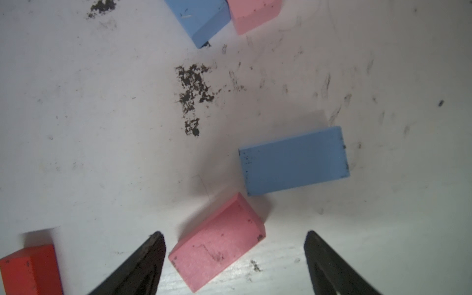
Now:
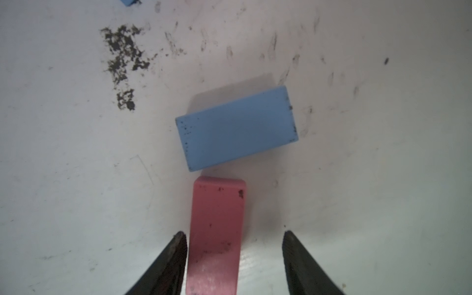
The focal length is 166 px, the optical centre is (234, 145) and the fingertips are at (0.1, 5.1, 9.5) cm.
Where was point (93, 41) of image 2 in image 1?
[169, 77]
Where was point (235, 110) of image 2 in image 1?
[292, 145]
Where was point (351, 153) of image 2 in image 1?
[397, 189]
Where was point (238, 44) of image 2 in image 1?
[294, 82]
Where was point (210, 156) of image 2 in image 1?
[268, 185]
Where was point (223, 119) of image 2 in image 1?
[281, 153]
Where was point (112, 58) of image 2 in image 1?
[183, 91]
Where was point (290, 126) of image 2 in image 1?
[342, 163]
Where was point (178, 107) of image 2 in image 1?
[237, 136]
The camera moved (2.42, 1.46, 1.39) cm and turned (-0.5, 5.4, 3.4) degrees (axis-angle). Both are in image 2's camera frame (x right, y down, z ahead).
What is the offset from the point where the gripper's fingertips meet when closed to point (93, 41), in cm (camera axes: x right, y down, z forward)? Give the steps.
In image 1: (169, 77)
Lens distortion: small
With the camera's turn undone = (169, 77) rotated by (0.5, -5.4, -3.4) degrees = (146, 77)
Parallax in x = 146 - 93 = 53 px
Pixels from centre = 146 - 234 = -88 px
Depth = (focal length * move right - pixels from centre * move ahead) / parallax = (166 * 2.42 - (-88) * 1.39) / 53 = (401.72 - (-122.32)) / 53 = 524.04 / 53 = 9.9 cm
Right of the camera: about -8.4 cm
Down from the camera: about -5.8 cm
From the fingertips = (right, down, depth) - fingertips = (-8.4, -5.8, 9.9) - (0.1, 5.1, 9.5) = (-8.5, -10.9, 0.4) cm
Is that point where the fingertips would close? no
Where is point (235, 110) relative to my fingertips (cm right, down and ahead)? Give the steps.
In image 1: (292, 145)
Lens distortion: small
With the camera's turn undone = (292, 145) rotated by (0.5, -5.4, -3.4) degrees = (275, 141)
Parallax in x = 275 - 235 = 40 px
Pixels from centre = 275 - 234 = 41 px
Depth = (focal length * move right - pixels from centre * move ahead) / parallax = (166 * 2.42 - 41 * 1.39) / 40 = (401.72 - 56.99) / 40 = 344.73 / 40 = 8.6 cm
Right of the camera = (x - centre x) * depth / focal length = (235 - 234) * 8.6 / 166 = 0.1 cm
Down from the camera = (y - centre y) * depth / focal length = (110 - 145) * 8.6 / 166 = -1.8 cm
From the fingertips = (right, down, depth) - fingertips = (0.1, -1.8, 8.6) - (0.1, 5.1, 9.5) = (0.0, -6.9, -0.9) cm
Is that point where the fingertips would close? no
